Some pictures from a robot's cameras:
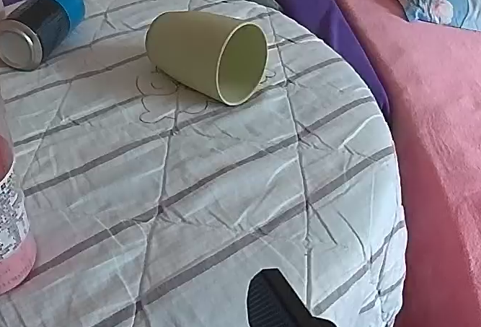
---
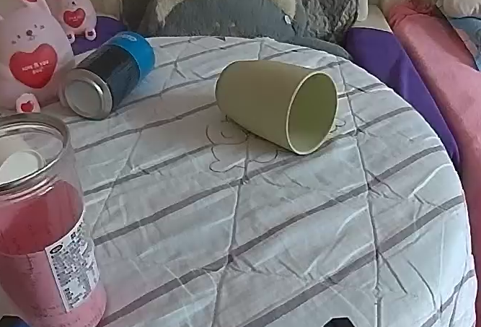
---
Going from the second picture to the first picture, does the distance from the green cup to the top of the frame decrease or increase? decrease
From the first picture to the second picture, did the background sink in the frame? yes
